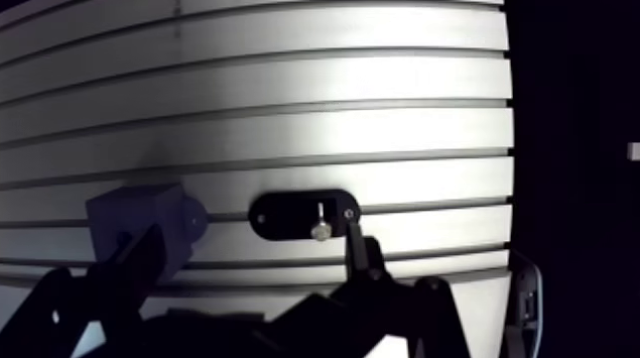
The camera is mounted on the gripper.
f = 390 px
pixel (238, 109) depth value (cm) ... 36
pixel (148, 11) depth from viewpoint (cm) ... 34
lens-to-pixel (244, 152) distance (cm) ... 36
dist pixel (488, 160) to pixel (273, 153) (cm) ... 21
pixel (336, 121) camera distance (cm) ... 36
